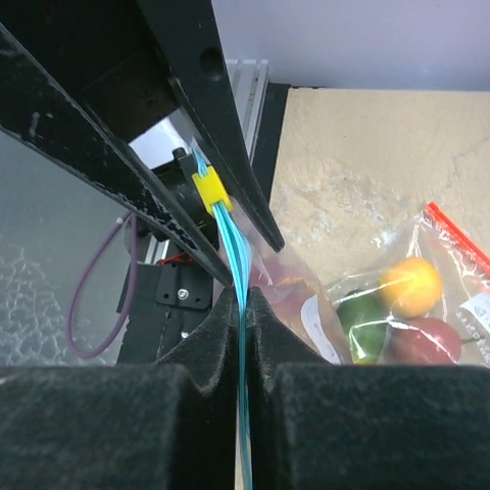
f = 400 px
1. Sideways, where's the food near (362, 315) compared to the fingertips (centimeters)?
right 11.9
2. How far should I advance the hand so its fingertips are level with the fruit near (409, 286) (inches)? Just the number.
5.5
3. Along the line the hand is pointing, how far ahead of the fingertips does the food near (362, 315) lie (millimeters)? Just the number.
119
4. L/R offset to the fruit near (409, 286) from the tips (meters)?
right 0.165
